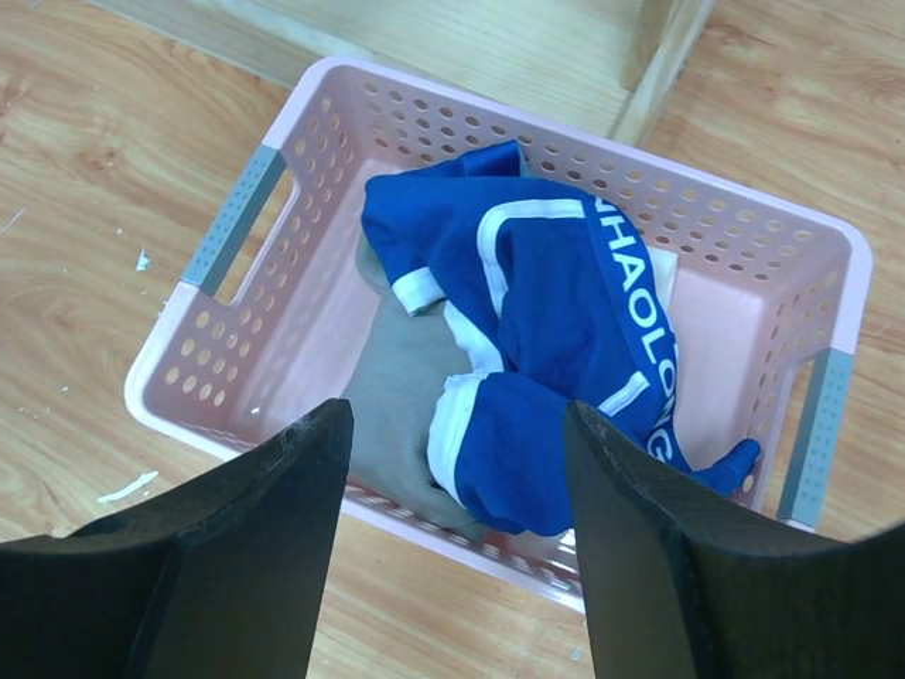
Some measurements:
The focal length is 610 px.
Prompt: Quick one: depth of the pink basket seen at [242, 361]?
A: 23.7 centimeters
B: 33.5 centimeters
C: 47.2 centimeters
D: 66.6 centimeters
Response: B

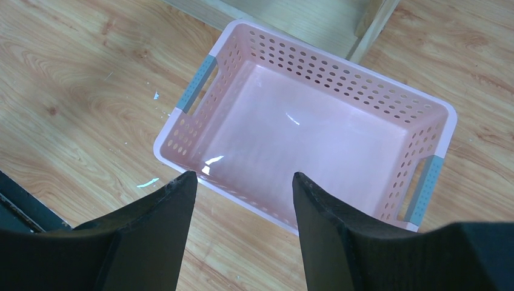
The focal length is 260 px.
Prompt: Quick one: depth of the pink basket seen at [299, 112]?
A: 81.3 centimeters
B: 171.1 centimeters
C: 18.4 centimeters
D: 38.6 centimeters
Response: D

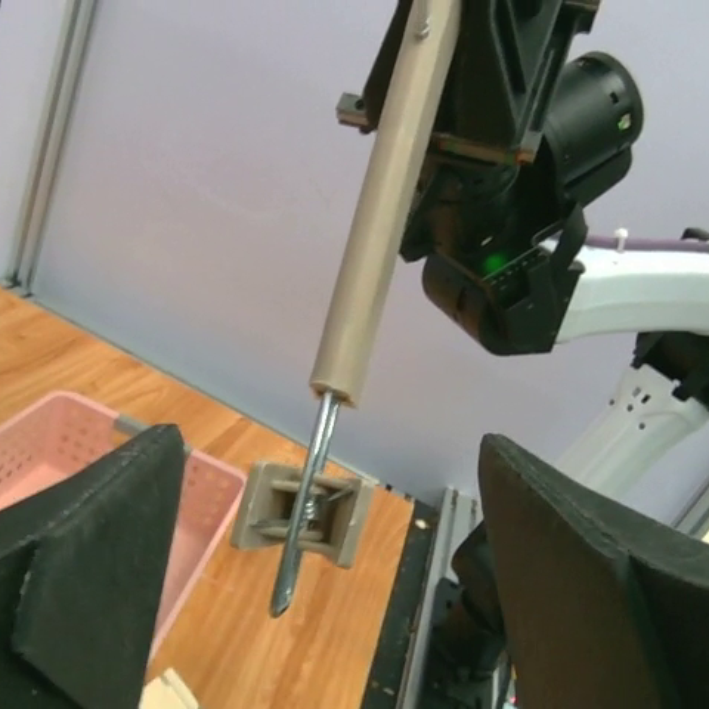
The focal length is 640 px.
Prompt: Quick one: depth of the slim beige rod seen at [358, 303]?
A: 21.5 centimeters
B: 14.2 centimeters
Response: B

